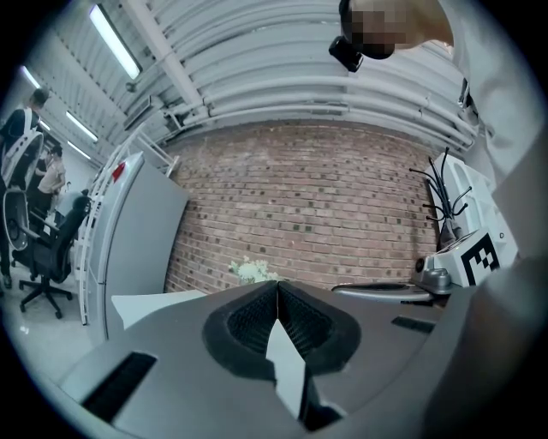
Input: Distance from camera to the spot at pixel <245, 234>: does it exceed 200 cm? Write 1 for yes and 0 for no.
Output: 0
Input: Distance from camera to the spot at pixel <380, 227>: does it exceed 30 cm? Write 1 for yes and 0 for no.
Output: 1
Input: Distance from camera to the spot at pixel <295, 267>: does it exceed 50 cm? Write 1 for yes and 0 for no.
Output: 1
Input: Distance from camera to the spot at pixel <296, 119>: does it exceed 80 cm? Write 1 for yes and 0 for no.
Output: 1
